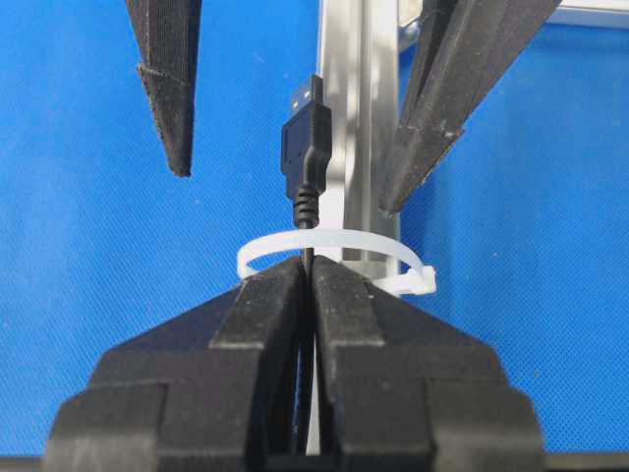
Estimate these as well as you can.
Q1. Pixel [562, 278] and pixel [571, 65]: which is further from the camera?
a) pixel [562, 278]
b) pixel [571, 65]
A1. b

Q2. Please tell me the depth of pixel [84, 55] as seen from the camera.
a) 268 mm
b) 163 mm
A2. a

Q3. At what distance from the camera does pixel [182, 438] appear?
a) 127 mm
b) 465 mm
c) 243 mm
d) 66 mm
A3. d

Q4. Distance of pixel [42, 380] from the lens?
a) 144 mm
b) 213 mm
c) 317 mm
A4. b

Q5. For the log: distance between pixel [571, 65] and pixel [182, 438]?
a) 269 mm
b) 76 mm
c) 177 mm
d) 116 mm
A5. a

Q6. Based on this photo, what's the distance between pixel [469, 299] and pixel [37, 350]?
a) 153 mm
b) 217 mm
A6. a

